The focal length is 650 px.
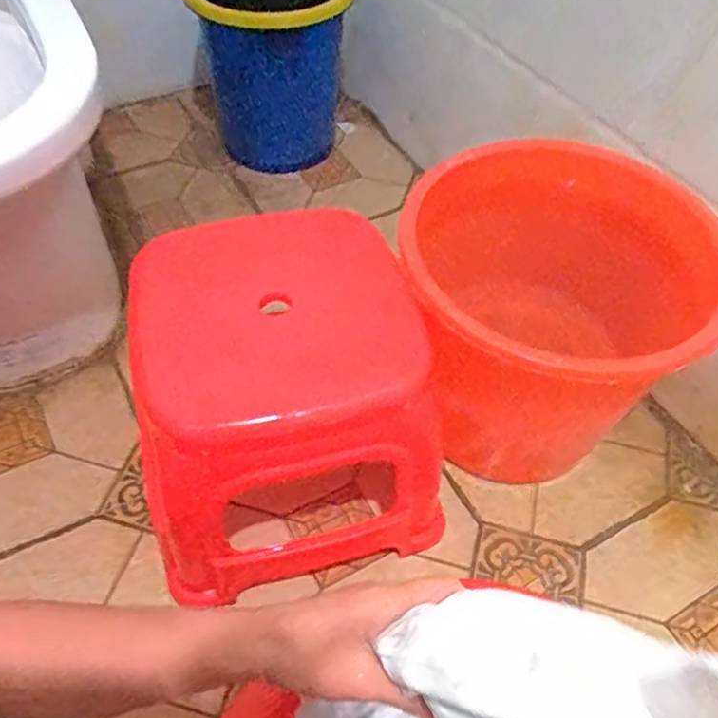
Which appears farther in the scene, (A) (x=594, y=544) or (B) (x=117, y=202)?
(B) (x=117, y=202)

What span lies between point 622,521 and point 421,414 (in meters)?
0.349

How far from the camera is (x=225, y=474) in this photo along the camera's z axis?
1.727ft

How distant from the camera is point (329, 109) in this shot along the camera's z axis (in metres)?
1.026

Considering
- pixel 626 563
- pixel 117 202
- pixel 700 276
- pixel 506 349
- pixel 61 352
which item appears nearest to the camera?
pixel 506 349

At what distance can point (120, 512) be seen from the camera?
728 mm

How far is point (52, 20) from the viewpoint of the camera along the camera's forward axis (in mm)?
898

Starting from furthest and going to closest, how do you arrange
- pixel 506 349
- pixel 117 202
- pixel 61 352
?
1. pixel 117 202
2. pixel 61 352
3. pixel 506 349

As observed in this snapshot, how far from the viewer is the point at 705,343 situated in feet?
1.843

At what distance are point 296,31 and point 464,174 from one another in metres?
0.411

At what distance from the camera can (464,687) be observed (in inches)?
11.86

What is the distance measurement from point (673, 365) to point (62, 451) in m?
0.668

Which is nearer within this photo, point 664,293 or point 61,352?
point 664,293

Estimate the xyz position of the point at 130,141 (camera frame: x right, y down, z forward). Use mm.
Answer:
(-386, -369, 1093)

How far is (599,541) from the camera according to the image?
29.18 inches

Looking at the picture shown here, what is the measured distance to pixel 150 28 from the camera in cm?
117.1

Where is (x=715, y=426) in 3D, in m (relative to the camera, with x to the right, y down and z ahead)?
(0.434, 0.082, 0.790)

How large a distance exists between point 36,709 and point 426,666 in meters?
0.213

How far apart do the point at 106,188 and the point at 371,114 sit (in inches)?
19.44

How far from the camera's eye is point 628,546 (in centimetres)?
73.6

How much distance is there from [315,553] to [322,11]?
721 mm

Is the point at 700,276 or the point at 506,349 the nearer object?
the point at 506,349

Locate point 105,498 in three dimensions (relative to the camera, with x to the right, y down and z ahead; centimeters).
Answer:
(-28.9, 15.9, 73.7)
